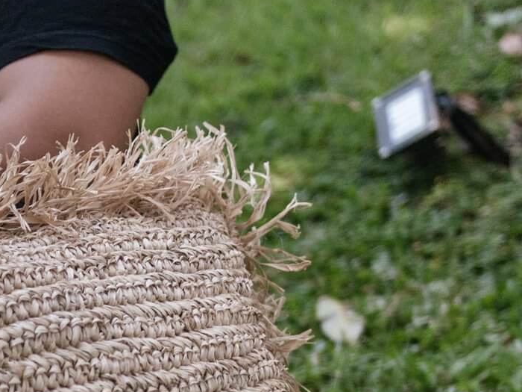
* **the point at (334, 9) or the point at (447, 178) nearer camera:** point at (447, 178)
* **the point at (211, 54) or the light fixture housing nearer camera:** light fixture housing
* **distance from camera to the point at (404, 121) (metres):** 2.08
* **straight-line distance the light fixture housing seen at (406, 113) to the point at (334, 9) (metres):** 0.60
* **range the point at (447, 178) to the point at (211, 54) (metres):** 0.70
